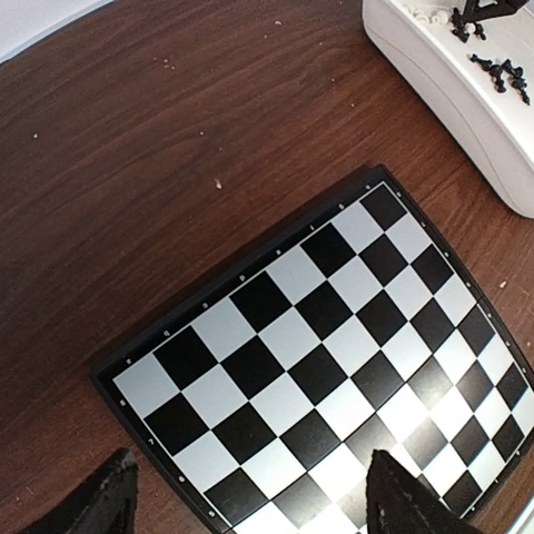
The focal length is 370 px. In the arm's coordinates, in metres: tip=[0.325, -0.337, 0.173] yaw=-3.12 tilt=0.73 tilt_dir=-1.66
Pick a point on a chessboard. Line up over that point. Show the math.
Chessboard: at (348, 339)
Spot straight below the gripper: (232, 424)
Error right in the picture ≈ 0.080 m
Error up in the picture ≈ 0.056 m
Picture right, in the arm's axes = (cos(yaw), sin(yaw)) = (cos(-3.12), sin(-3.12)) = (-1.000, -0.022)
Picture up, in the arm's axes = (-sin(yaw), cos(yaw)) = (0.022, -1.000)
Move = error right * picture right + error up * picture up = 0.080 * (-1.000, -0.022) + 0.056 * (0.022, -1.000) = (-0.079, -0.058) m
New position = tip + move = (0.325, -0.337) + (-0.079, -0.058) = (0.246, -0.395) m
Length of the move = sqrt((-0.079)^2 + (-0.058)^2) = 0.098 m
Lined up already (within 0.02 m)? 0.098 >= 0.02, so no
